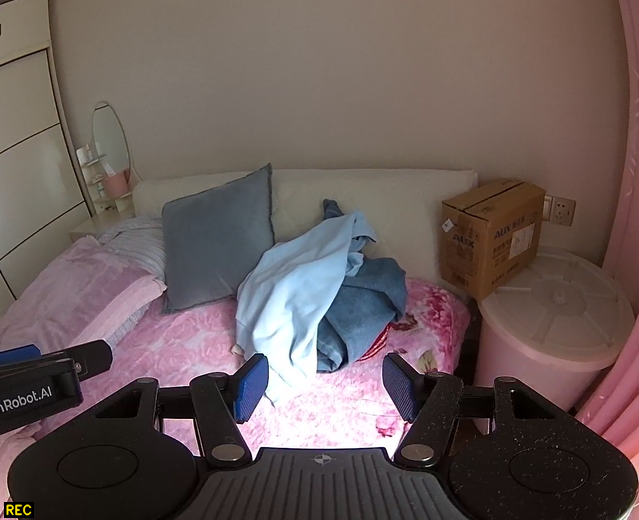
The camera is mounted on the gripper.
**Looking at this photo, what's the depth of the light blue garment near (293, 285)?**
approximately 74.0 cm

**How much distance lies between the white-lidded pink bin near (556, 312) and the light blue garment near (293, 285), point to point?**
approximately 69.4 cm

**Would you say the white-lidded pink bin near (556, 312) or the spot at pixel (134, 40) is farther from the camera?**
the spot at pixel (134, 40)

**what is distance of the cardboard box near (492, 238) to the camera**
approximately 67.4 cm

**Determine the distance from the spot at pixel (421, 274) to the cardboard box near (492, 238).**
approximately 26.5 cm

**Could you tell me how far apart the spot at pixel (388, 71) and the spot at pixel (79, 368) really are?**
approximately 103.7 cm

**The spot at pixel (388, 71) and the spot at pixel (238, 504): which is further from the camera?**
the spot at pixel (388, 71)

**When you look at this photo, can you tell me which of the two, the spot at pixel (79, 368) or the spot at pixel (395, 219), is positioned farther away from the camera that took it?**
the spot at pixel (395, 219)

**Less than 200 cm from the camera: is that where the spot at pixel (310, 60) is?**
yes

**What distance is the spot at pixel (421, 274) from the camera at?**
approximately 89.7 cm

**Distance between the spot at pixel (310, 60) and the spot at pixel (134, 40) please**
approximately 103.9 cm

